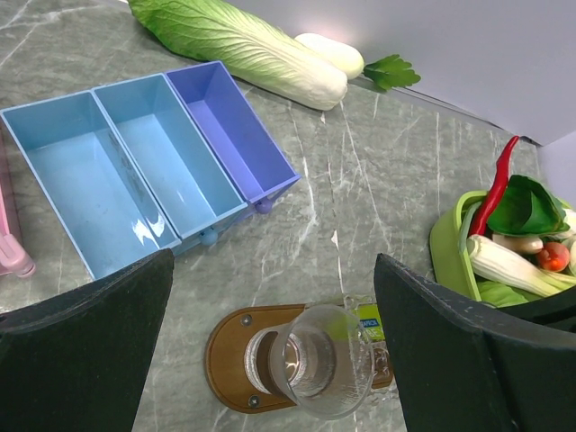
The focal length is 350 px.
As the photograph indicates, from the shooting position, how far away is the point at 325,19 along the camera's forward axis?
53.8 cm

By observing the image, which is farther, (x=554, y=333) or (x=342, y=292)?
(x=342, y=292)

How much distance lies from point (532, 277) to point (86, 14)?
2.225 feet

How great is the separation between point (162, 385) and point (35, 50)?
387mm

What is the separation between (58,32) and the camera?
408 millimetres

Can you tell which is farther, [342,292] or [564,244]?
[564,244]

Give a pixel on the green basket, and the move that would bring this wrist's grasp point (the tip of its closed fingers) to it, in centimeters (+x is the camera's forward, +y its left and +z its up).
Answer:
(447, 253), offset (35.0, -23.5, -3.2)

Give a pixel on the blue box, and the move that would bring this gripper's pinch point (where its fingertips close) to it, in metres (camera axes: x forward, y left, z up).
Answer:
(193,172), offset (0.254, 0.100, 0.070)

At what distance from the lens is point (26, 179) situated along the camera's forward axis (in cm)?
34.1

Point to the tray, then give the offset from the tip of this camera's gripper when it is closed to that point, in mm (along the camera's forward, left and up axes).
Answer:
(229, 355), offset (193, 50, -117)

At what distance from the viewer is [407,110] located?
2.138 feet

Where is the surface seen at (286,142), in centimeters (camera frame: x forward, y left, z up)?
(50.0, 0.0, 10.7)

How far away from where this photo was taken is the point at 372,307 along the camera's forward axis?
323mm

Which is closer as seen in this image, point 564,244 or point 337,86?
point 337,86

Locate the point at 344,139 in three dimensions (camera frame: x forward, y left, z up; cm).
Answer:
(55.3, -9.0, 12.4)

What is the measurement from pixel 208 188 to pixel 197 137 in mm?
60

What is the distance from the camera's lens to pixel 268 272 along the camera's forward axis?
1.379 feet

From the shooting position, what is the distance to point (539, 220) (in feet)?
1.618

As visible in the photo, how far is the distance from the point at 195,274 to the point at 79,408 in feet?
0.993

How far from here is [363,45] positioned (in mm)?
591
